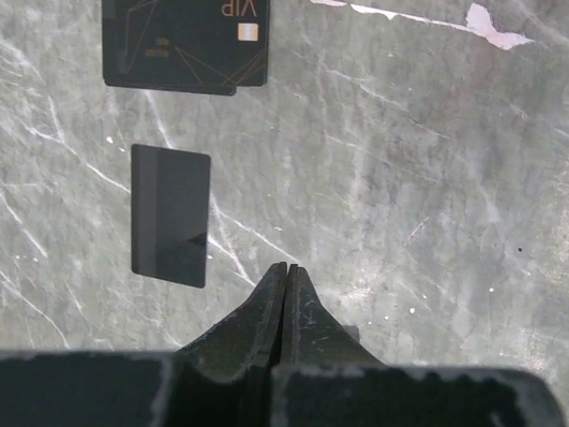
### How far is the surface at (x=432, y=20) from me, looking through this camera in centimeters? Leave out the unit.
22.2

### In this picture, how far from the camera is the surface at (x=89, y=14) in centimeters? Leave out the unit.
27.9

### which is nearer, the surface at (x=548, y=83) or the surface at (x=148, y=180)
surface at (x=548, y=83)

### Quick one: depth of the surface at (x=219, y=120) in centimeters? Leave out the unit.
26.8

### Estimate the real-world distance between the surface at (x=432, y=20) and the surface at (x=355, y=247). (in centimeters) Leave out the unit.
12.3

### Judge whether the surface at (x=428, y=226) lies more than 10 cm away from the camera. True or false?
True.

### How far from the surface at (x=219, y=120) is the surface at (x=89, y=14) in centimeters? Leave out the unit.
10.1

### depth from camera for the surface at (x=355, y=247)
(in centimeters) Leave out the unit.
26.1

